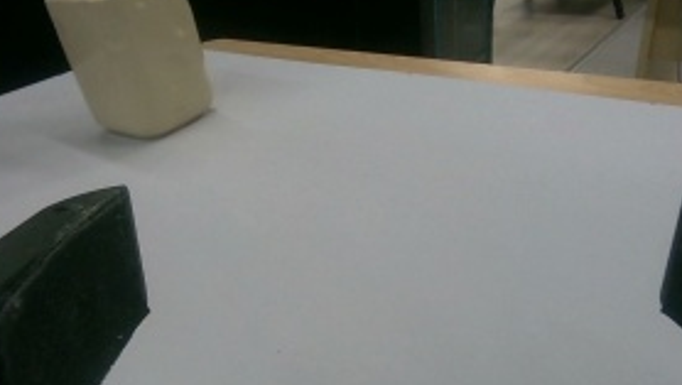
estimated depth of the spot at column 597, row 297 = 21.4 centimeters
the spot at column 567, row 207 compared to the spot at column 6, row 145, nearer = the spot at column 567, row 207
depth at the spot at column 153, row 322 = 24.3 centimeters
